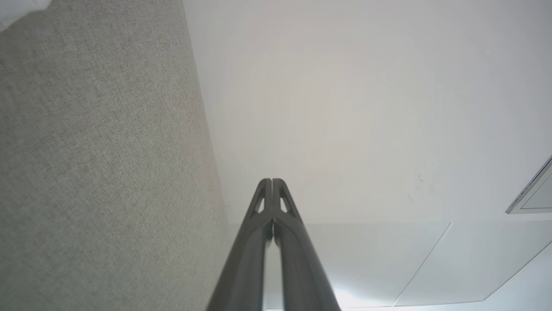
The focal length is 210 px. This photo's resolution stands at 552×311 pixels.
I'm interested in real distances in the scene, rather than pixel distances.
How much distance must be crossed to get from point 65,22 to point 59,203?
0.382 feet

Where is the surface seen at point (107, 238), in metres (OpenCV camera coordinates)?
(-0.131, 0.070, 0.162)

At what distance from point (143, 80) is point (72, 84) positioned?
2.92 inches

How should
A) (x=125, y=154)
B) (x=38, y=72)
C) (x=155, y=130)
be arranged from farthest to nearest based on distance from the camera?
(x=155, y=130) > (x=125, y=154) > (x=38, y=72)

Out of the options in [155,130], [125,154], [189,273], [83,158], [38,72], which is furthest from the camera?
[189,273]

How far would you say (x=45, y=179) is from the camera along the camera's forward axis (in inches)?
4.74

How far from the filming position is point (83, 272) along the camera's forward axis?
0.468 feet

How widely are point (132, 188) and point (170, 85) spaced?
132 mm

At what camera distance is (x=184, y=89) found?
29.6 cm

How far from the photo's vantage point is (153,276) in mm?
217

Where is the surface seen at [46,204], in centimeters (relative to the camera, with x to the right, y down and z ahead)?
(-13.6, 3.3, 12.1)

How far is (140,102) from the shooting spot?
20.0 centimetres

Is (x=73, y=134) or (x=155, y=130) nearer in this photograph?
(x=73, y=134)

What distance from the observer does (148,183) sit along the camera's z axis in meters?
0.21

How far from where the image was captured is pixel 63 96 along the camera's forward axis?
0.427 ft

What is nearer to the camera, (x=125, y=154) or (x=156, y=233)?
(x=125, y=154)

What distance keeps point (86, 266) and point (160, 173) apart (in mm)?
102

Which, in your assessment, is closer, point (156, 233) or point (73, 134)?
point (73, 134)

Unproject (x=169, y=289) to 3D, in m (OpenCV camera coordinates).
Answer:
(-0.124, 0.165, 0.246)

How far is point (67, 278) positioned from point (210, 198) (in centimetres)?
25.8

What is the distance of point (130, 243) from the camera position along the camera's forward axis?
0.19 meters

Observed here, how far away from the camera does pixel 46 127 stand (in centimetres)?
12.0

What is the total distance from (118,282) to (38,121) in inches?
5.52
